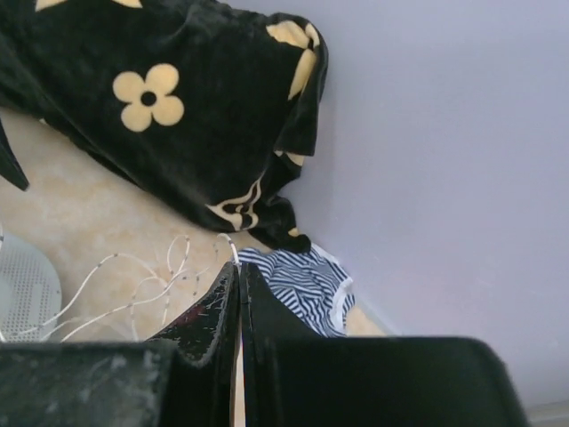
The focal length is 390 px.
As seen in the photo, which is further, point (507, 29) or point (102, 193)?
point (102, 193)

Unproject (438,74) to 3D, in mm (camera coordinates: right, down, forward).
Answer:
(201, -182, 521)

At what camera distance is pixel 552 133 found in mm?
484

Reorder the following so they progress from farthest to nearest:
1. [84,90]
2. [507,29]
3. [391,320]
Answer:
1. [391,320]
2. [84,90]
3. [507,29]

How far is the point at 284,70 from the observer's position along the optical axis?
0.56 m

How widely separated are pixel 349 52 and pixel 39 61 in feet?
1.46

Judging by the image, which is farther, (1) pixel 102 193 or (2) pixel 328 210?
(2) pixel 328 210

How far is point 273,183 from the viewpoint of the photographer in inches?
28.23

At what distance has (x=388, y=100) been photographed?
0.57 meters

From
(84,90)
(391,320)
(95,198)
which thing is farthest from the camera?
(391,320)

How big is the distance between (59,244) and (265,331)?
58.7cm

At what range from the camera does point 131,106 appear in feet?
1.79

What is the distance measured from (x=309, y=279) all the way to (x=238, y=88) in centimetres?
34.8

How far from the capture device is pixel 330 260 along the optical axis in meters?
0.77

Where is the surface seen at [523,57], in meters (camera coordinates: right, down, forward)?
(0.273, -0.179, 0.463)

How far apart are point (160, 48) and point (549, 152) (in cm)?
52.7

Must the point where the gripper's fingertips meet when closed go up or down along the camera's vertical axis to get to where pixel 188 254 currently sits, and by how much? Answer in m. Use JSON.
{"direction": "down", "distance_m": 0.050}

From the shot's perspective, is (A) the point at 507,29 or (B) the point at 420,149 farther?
(B) the point at 420,149

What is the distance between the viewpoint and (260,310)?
0.308 feet

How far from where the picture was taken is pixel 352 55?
22.48 inches

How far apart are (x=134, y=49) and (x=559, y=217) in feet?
2.02

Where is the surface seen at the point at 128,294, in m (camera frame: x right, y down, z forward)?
(-0.238, 0.123, 0.566)

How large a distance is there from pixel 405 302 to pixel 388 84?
0.40 meters

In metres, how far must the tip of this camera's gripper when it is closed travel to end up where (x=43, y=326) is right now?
0.41

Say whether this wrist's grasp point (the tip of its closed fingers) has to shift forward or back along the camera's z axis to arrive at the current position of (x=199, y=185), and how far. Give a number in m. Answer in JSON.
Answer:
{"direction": "forward", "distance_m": 0.445}

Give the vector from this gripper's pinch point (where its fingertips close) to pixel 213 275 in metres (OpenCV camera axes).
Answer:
(-0.105, 0.084, 0.502)

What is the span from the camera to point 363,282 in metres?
0.77
